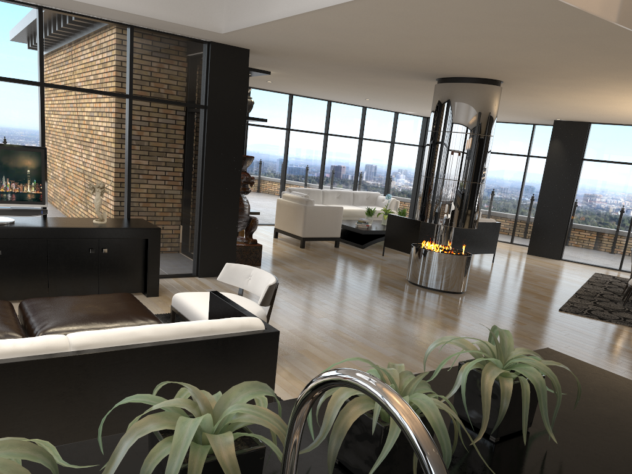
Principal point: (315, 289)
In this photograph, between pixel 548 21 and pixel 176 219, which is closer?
pixel 548 21

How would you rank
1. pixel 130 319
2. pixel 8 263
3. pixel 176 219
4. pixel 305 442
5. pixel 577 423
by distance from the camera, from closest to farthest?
1. pixel 305 442
2. pixel 577 423
3. pixel 130 319
4. pixel 8 263
5. pixel 176 219

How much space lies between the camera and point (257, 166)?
446 inches

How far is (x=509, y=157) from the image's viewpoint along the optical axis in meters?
12.7

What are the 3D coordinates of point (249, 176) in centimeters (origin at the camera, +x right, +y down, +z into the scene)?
(-90, -153, 736)

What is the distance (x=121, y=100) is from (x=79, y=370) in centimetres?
436

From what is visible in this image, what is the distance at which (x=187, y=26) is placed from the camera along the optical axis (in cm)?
544

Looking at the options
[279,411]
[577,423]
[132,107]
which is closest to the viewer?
[279,411]

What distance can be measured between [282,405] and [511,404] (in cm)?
55

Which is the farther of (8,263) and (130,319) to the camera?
(8,263)

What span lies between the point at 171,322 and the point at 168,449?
12.6 feet

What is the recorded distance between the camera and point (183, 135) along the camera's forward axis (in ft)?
20.7

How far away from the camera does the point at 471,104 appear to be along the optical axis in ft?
22.1

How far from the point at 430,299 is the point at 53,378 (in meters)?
5.29

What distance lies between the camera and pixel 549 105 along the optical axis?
28.5ft

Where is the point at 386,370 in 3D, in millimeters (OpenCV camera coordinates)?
(147, 168, 1136)

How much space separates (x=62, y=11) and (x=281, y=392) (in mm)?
4313

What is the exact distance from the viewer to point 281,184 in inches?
462

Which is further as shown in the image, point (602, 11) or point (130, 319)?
point (130, 319)

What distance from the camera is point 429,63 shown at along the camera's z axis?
607cm

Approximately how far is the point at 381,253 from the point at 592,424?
8.40 meters

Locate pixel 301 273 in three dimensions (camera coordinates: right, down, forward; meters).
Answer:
(-0.20, -0.22, 7.58)

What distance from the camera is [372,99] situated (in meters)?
10.6
